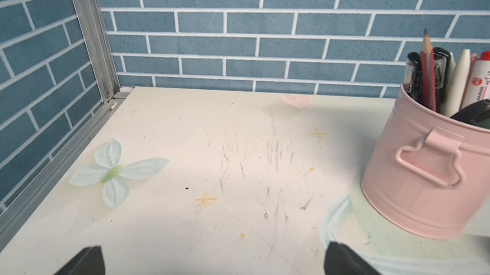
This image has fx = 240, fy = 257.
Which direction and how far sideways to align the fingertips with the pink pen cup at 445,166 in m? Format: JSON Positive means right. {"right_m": 0.181}
